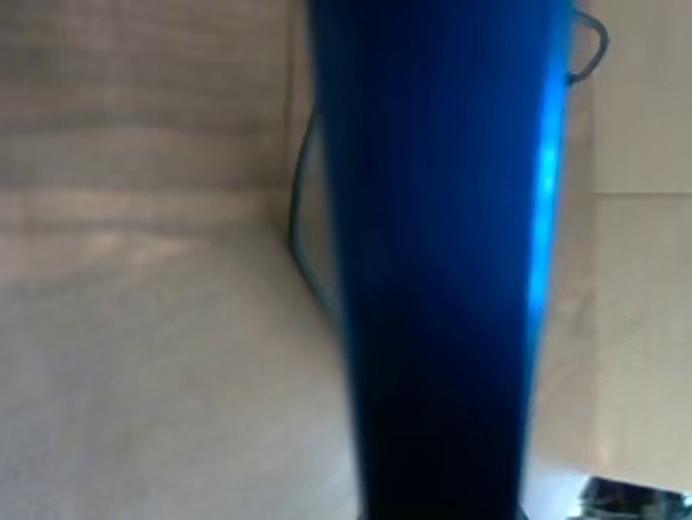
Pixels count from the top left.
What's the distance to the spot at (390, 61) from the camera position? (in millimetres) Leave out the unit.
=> 46
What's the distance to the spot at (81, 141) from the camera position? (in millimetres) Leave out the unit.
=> 253
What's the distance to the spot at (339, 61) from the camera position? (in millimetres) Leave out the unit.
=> 47
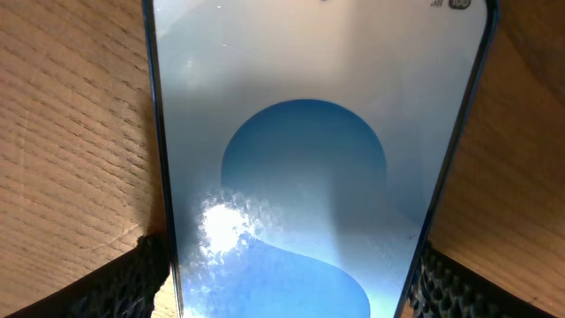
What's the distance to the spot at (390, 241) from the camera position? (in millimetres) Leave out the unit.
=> 92
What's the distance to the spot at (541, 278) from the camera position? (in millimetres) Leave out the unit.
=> 103
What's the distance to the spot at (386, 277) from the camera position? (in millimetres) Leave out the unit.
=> 98
